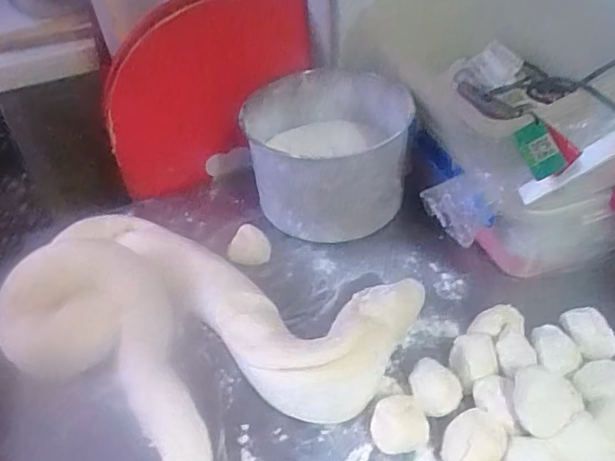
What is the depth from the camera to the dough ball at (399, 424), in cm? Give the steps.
Edges: (399, 394), (399, 454)
Real size across the line of sight ≈ 5.4 cm
Apparent size = 454 - 394 = 60 px
Focal length ≈ 560 px
Depth = focal length × real size / apparent size = 560 × 5.4 / 60 = 50.4 cm
